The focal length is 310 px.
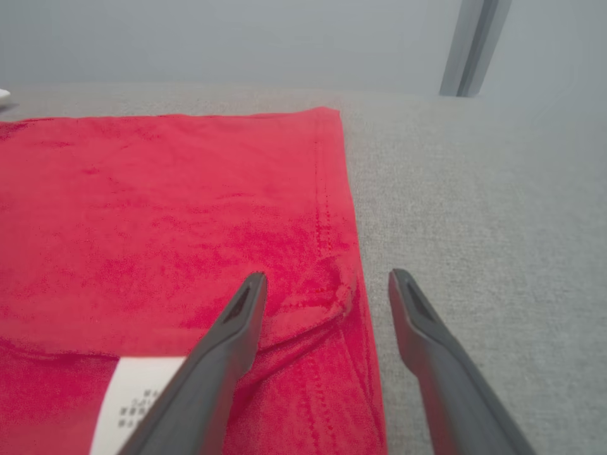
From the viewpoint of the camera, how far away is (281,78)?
0.552m

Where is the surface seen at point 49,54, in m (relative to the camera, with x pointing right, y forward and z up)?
(-0.448, 0.582, 0.305)

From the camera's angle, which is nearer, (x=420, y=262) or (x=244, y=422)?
(x=244, y=422)

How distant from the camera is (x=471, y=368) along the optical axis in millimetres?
64

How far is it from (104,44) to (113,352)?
62.9cm

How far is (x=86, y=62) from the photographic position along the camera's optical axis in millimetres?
583

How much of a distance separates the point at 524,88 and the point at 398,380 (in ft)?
1.949

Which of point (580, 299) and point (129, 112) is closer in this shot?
point (580, 299)

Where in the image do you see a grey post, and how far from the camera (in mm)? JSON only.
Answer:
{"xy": [475, 43], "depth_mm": 473}

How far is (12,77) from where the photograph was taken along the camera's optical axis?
62.4 centimetres

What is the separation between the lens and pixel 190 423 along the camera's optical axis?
57mm

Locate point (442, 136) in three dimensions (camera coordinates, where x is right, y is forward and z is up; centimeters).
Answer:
(9.4, 21.0, 6.2)

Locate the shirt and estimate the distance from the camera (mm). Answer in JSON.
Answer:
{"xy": [109, 209], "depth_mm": 162}

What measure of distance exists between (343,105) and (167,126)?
0.413 ft

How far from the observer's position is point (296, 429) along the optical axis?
0.091 m

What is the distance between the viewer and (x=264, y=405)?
3.82 inches

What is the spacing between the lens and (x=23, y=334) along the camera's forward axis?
0.114 metres

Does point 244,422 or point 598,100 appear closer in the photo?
point 244,422

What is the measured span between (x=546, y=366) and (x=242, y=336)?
10.6 cm

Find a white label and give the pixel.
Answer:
(130, 394)

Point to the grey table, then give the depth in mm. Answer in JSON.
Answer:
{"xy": [519, 221], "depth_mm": 149}
